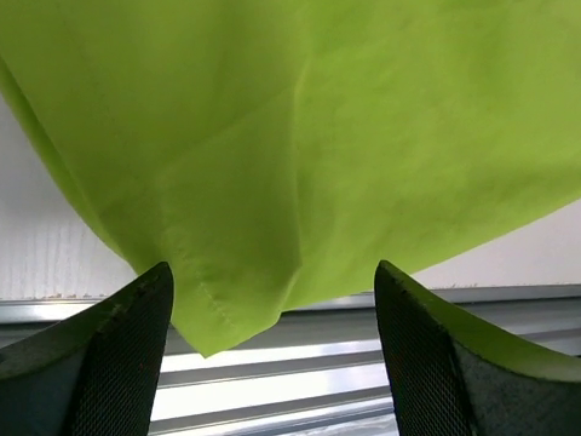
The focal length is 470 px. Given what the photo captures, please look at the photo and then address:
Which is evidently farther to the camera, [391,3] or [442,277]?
[442,277]

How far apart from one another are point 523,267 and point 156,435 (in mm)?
228

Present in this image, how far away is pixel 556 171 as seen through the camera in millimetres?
241

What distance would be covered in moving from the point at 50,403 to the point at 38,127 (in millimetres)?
98

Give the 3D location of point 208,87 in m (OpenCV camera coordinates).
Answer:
(-0.027, -0.042, 0.151)

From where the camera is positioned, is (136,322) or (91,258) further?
(91,258)

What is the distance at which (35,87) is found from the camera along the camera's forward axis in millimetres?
133

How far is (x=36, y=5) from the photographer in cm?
12.4

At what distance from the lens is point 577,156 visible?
245 millimetres

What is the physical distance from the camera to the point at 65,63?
0.133 m

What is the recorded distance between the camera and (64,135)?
141 mm

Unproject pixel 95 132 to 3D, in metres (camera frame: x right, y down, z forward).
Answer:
(-0.061, -0.026, 0.144)

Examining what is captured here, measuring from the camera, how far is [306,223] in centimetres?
18.9

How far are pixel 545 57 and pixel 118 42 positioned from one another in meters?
0.179

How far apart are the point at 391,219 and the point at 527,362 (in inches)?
5.52

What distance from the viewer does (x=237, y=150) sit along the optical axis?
162 mm

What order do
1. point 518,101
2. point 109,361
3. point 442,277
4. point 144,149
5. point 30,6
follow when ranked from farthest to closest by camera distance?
point 442,277
point 518,101
point 144,149
point 30,6
point 109,361

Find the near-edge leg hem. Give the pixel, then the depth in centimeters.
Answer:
(213, 330), 18.8 centimeters
